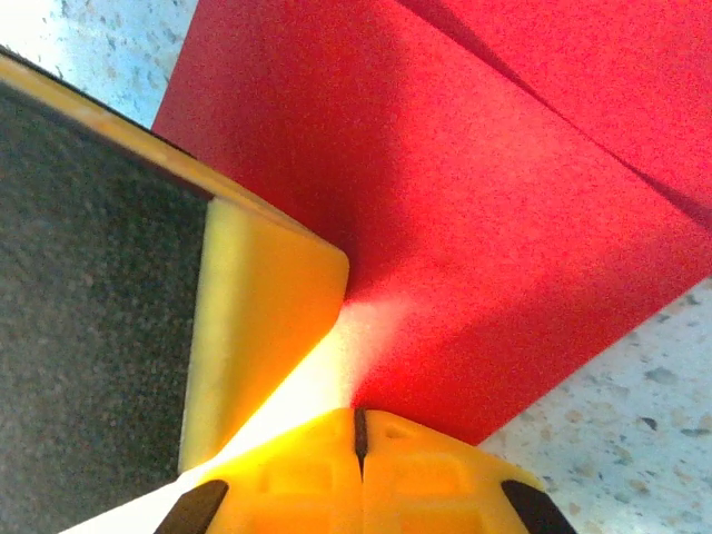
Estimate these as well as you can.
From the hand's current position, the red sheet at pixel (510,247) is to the right.
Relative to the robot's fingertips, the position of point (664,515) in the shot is lower.
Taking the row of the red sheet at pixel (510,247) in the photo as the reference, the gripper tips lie below it.
